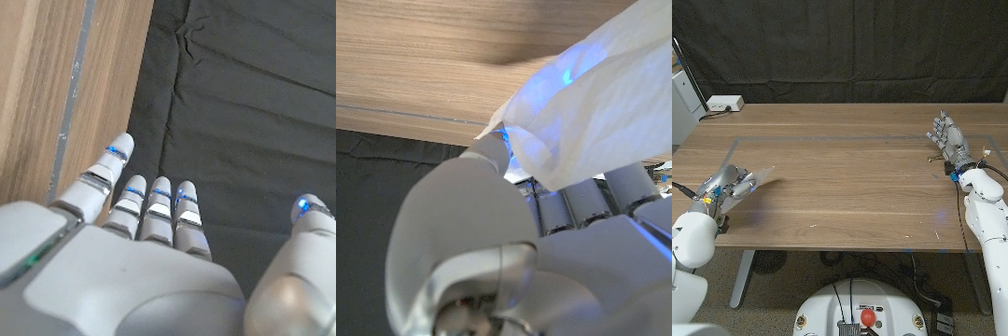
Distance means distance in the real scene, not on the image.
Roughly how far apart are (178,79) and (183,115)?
7.7cm

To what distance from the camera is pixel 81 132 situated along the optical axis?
1.001 ft

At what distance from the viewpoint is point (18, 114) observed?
194 mm

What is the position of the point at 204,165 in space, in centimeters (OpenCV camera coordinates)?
(9.4, -0.6, 62.4)

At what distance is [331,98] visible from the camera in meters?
0.637

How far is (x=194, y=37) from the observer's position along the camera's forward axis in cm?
61.2

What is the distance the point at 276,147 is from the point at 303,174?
0.103 m

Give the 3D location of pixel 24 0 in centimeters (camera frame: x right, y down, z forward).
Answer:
(-8.6, -9.5, 17.8)

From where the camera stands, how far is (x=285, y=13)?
632 millimetres

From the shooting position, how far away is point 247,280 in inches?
25.84

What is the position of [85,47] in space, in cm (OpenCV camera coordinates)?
(-7.7, -10.8, 27.0)

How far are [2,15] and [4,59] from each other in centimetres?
2.2

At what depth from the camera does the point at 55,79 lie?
22.8 centimetres

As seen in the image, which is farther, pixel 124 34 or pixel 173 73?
pixel 173 73

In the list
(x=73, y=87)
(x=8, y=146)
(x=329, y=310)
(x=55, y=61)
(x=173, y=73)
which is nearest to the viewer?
(x=329, y=310)

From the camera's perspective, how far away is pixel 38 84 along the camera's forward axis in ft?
0.687

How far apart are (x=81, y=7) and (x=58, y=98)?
0.079 metres

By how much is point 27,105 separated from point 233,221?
543 mm

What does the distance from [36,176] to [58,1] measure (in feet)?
0.417

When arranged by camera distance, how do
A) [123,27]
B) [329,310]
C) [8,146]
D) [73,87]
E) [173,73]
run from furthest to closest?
[173,73] → [123,27] → [73,87] → [8,146] → [329,310]

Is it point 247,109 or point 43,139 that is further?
point 247,109

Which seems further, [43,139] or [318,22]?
[318,22]

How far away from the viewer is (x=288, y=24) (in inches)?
24.93
